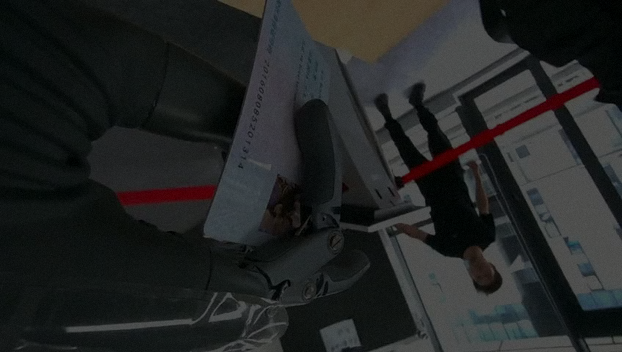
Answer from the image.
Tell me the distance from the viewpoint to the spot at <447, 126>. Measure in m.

3.62

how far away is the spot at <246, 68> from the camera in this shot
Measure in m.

1.82

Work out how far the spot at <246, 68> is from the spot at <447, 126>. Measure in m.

2.65

